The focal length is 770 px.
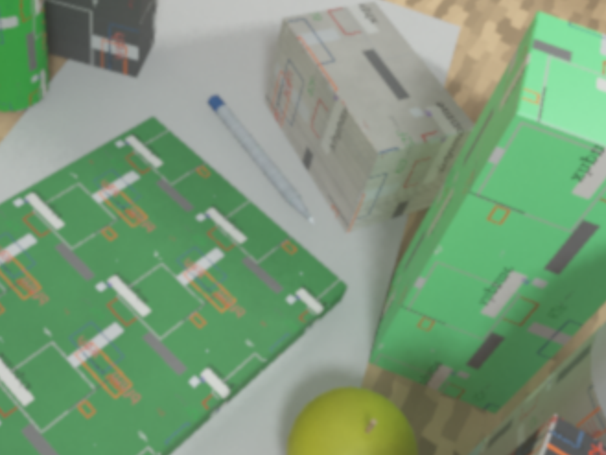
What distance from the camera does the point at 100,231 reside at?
425 millimetres

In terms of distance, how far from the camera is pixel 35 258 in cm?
40.6

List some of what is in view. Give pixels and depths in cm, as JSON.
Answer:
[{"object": "box", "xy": [547, 210], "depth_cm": 30.8}, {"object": "book", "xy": [48, 358], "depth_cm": 37.6}]

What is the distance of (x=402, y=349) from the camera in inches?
16.24

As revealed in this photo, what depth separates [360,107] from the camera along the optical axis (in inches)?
17.34

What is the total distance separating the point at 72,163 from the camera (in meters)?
0.449

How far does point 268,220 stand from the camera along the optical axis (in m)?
0.454
